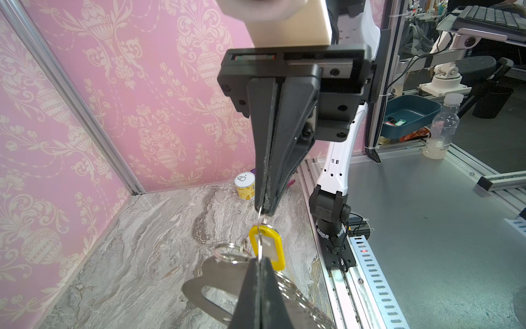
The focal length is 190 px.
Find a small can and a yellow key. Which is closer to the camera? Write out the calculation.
Small can: at (245, 179), depth ≈ 65.7 cm
Yellow key: at (271, 239), depth ≈ 12.2 cm
Comparison: 12.2 < 65.7
Closer: yellow key
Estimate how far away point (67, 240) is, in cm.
57.1
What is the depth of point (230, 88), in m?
0.138
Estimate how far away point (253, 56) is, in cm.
13.0
